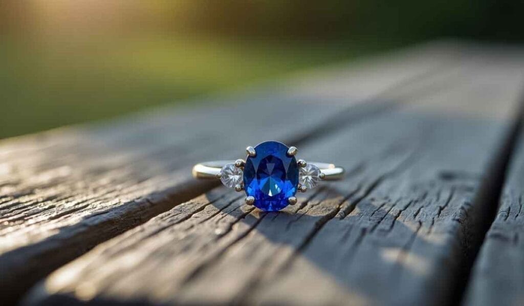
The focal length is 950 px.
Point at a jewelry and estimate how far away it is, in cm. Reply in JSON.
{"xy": [269, 175], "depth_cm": 12.7}
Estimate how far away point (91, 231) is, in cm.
11.2
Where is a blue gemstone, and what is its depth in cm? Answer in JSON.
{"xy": [270, 176], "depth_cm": 12.7}
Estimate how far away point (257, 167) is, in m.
0.13
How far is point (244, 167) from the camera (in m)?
0.13
